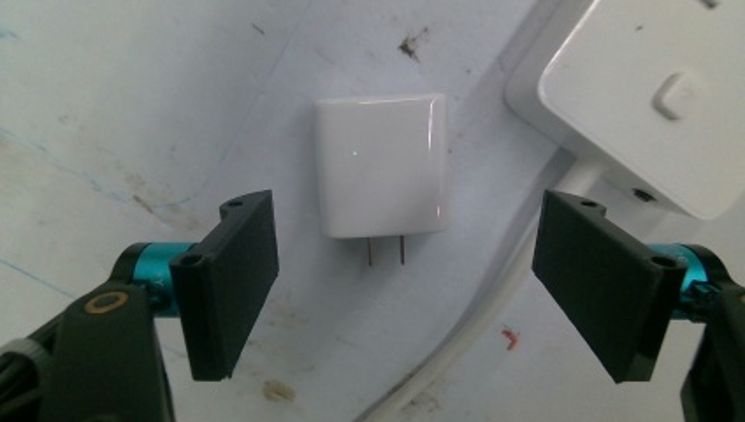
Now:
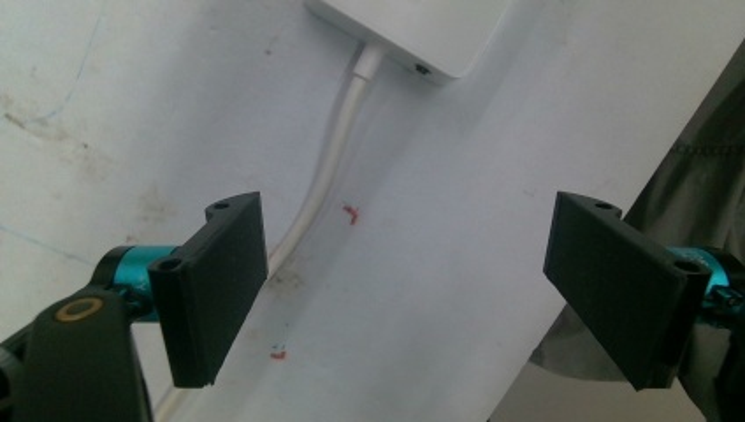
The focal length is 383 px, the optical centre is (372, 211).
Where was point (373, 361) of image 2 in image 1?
out of view
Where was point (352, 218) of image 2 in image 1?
[509, 344]
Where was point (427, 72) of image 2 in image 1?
[652, 200]
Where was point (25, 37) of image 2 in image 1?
[170, 113]
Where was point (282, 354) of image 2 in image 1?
out of view
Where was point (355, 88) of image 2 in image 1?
hidden
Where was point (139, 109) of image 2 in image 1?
[285, 203]
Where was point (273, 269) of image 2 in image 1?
[410, 393]
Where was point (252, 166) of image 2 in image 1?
[405, 277]
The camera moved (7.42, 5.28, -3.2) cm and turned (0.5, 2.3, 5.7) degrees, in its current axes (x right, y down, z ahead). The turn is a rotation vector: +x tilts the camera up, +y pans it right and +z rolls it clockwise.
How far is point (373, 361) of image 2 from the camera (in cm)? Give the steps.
Same point in image 1: out of view, so can't triangulate
Depth: about 23.2 cm
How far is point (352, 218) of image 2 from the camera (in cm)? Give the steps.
Same point in image 1: (509, 344)
Lens distortion: small
With the camera's turn undone = (509, 344) rotated by (-0.5, -2.3, -5.7) degrees = (505, 332)
Parallax in x = 505 - 352 = 153 px
Pixels from centre = 505 - 372 = 133 px
Depth = (focal length * move right - pixels from centre * move ahead) / parallax = (383 * 7.42 - 133 * (-3.2)) / 153 = (2841.86 - (-425.6)) / 153 = 3267.46 / 153 = 21.4 cm
